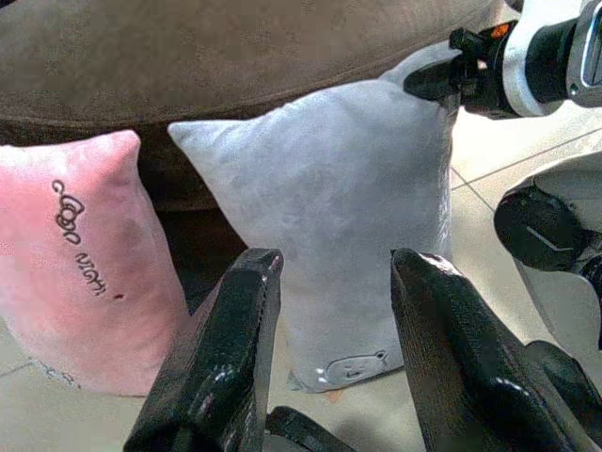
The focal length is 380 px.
When you look at this photo, can you tell me which of the two, the surface at (89, 149) or the surface at (254, 357), is positioned farther away from the camera that took it? Return JSON.
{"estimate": "surface at (89, 149)"}
Checking: how far is the surface at (562, 330) from my camera right now, in centimetres? Return JSON.
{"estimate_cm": 41.4}
Tell me the distance from the viewpoint to the surface at (555, 175). (in centimetres) Return JSON.
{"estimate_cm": 34.6}
The surface at (43, 254) or the surface at (279, 111): which one is nearer the camera? Return JSON.
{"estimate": "surface at (279, 111)"}
